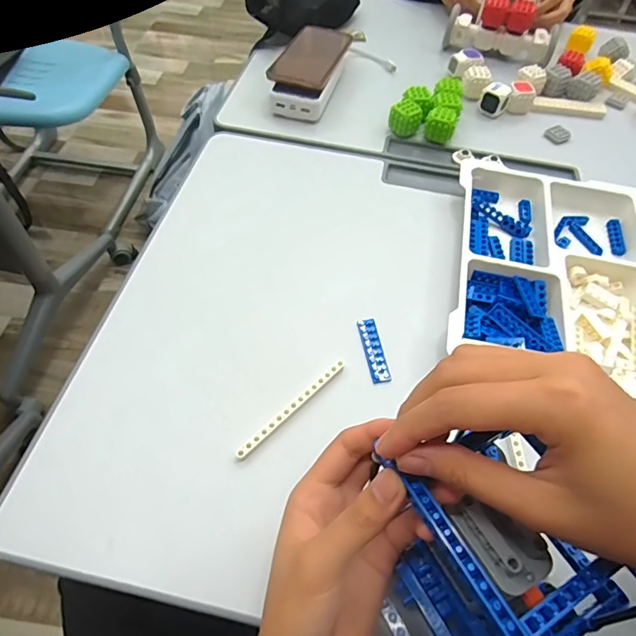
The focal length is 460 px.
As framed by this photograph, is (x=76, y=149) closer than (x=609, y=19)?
Yes

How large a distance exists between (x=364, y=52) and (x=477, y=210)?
0.37 metres

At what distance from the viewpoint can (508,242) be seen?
489 mm

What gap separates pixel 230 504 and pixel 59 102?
3.961 ft

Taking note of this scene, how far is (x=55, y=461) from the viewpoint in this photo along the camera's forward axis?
34.3 centimetres

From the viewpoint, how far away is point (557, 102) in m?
0.63

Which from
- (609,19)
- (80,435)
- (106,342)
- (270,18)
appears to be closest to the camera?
(80,435)

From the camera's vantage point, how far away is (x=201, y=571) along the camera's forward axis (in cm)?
31.6

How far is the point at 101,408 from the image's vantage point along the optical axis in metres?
0.38

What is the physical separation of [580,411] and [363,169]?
1.463ft

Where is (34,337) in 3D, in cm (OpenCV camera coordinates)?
(-59.5, 4.0, 95.6)

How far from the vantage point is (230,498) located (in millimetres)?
356

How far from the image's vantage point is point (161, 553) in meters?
0.32

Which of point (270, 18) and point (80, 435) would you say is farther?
point (270, 18)

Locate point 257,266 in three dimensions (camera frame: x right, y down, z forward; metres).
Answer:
(-0.068, -0.057, 0.508)

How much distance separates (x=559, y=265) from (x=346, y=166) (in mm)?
267

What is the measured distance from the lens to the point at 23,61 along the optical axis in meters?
1.12

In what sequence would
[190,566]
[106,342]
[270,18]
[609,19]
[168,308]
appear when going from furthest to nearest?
[609,19] > [270,18] > [168,308] > [106,342] > [190,566]

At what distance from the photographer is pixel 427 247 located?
1.602 ft

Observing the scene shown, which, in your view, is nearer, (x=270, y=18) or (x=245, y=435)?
(x=245, y=435)

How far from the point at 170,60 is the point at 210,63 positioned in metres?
0.15

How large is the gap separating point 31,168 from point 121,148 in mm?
275

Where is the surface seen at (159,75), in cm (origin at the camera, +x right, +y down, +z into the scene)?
(-61.3, -93.5, 175.8)
